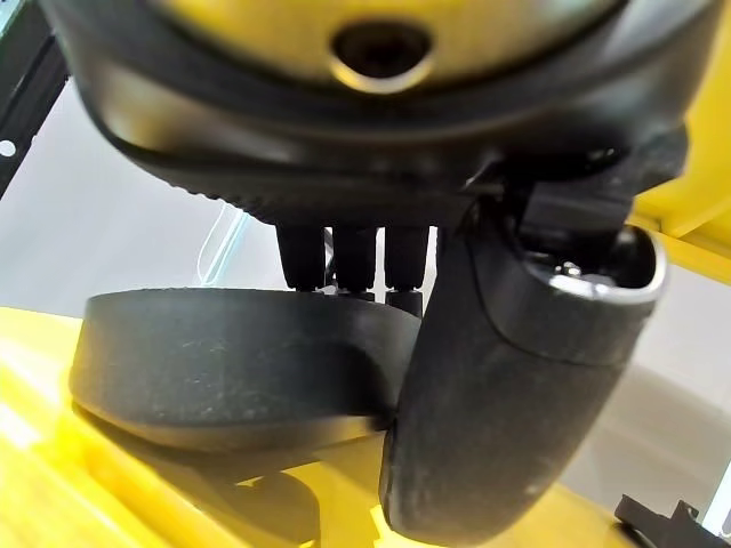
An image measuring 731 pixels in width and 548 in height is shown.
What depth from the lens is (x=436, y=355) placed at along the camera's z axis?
74 millimetres

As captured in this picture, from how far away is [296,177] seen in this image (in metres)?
0.058

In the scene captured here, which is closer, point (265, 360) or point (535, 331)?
point (535, 331)

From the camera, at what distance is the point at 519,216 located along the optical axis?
60 millimetres

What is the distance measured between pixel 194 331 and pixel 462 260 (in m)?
0.069

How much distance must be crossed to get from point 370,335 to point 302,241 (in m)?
0.066

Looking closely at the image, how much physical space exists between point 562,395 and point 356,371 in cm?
4.8

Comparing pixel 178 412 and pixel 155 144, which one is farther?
pixel 178 412

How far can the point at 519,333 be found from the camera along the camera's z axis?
6.2cm

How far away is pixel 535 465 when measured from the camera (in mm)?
78

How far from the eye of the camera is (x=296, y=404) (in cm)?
8.6

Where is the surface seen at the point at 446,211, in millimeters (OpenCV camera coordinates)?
(13, -16, 69)

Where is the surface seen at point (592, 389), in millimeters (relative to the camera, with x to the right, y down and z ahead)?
(40, 19, 66)

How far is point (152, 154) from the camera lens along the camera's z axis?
56 millimetres

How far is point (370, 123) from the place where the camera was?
0.160 ft

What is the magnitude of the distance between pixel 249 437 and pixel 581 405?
0.252 feet

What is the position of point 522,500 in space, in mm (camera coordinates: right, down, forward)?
(34, 51, 84)

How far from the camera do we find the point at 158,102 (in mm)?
48

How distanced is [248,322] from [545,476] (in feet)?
0.263

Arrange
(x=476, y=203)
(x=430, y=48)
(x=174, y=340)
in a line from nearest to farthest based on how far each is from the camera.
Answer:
(x=430, y=48) → (x=476, y=203) → (x=174, y=340)

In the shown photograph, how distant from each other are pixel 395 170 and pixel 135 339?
8.5 centimetres

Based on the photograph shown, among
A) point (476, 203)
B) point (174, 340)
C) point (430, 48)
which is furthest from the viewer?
point (174, 340)
